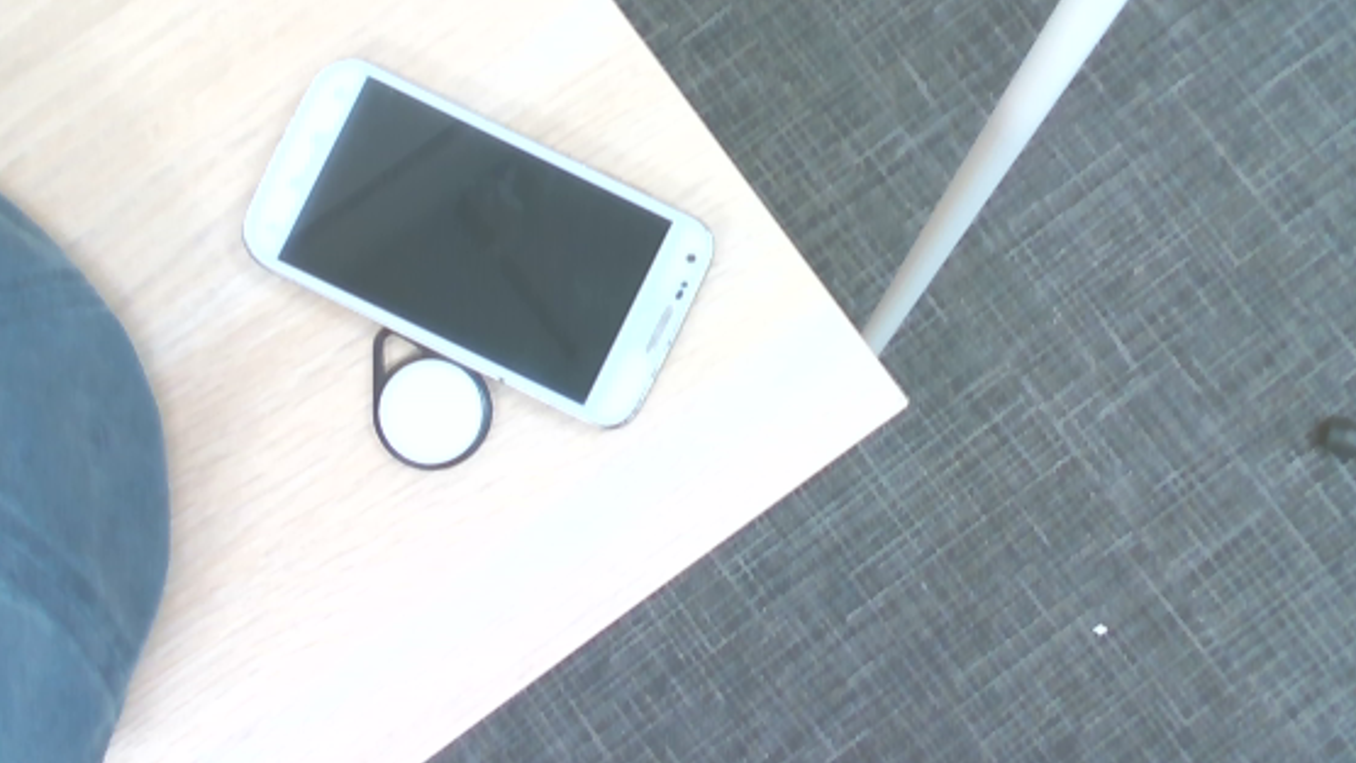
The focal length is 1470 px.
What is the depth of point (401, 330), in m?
0.43
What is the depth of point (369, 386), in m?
0.44
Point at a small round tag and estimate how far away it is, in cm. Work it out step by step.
Pixel: (432, 410)
Opposite edges: (371, 386), (484, 439)
Apparent size = √((484 - 371)² + (439 - 386)²) = 125 px
Actual size ≈ 3.7 cm
Distance from the camera = focal length · actual size / apparent size = 1470 · 3.7 / 125 = 43.5 cm
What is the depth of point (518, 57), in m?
0.44
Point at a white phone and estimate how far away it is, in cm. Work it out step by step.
Pixel: (481, 242)
Opposite edges: (277, 148), (677, 336)
Apparent size = √((677 - 277)² + (336 - 148)²) = 442 px
Actual size ≈ 12.9 cm
Distance from the camera = focal length · actual size / apparent size = 1470 · 12.9 / 442 = 42.9 cm
